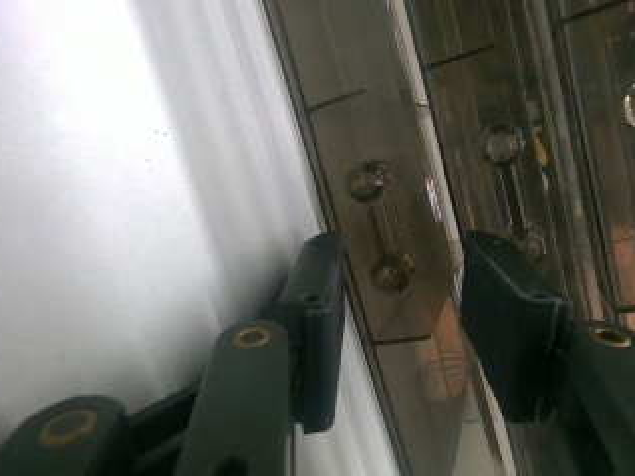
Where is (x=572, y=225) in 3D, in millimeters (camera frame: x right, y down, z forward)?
(62, -3, 100)

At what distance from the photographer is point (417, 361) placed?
119 millimetres

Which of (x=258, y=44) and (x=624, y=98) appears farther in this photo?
(x=258, y=44)

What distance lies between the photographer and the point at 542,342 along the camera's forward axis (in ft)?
0.214

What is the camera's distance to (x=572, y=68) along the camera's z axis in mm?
93

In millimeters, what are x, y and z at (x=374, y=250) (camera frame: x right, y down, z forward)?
(16, 4, 121)

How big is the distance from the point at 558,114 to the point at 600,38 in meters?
0.018

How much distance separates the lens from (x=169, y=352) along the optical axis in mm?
72

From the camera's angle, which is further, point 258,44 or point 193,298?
point 258,44

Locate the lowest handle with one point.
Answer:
(381, 225)

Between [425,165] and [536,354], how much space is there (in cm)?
5.9

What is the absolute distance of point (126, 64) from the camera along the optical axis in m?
0.076

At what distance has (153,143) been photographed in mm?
78

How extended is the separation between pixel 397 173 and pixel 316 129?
0.026m

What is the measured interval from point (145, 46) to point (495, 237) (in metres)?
0.084

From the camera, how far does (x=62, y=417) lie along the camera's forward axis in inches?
1.85

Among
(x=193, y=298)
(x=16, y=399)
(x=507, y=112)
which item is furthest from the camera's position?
(x=507, y=112)

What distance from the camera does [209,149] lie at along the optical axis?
9.0 centimetres
